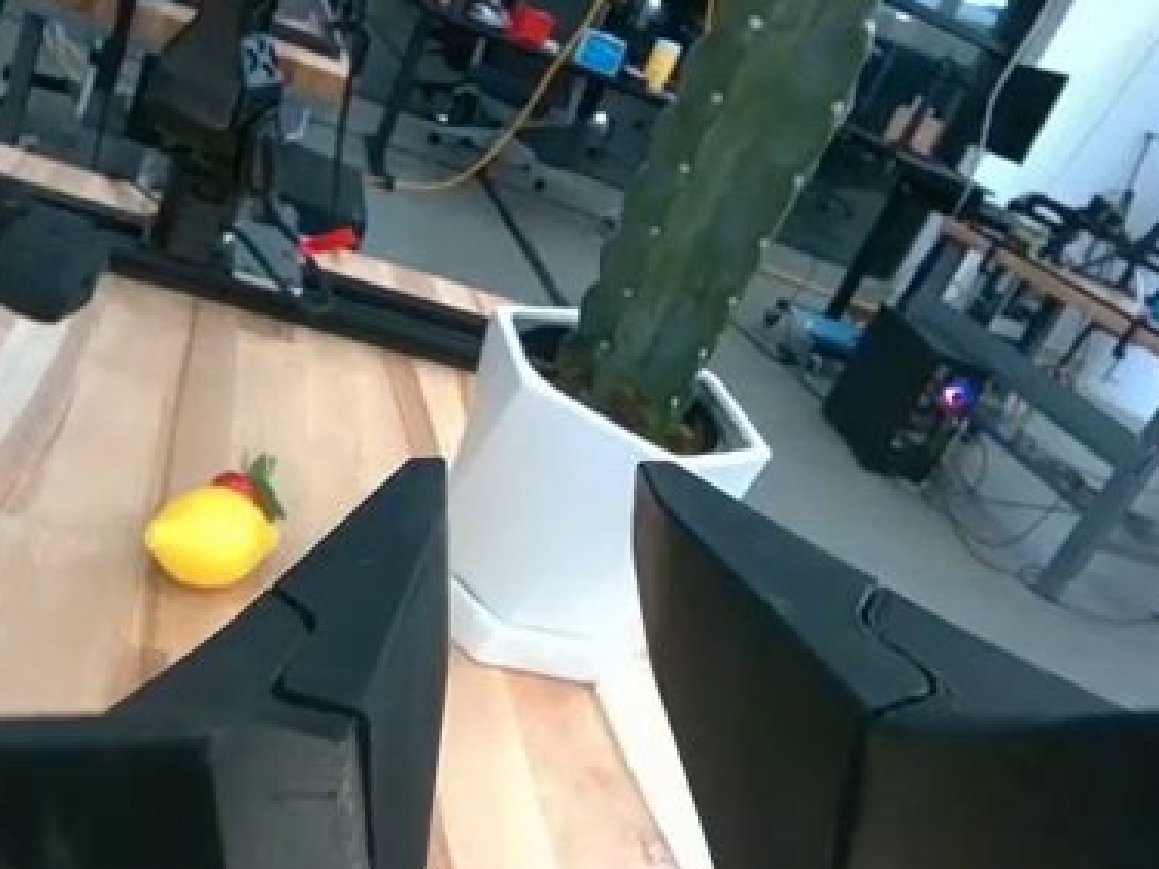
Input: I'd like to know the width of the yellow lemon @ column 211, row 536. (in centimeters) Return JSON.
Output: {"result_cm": 4.4}
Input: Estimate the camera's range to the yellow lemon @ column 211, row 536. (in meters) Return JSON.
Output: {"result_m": 0.430}
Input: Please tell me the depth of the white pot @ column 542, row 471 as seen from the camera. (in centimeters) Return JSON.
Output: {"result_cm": 44.2}
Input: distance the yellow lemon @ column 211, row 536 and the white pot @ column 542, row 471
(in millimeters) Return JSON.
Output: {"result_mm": 145}
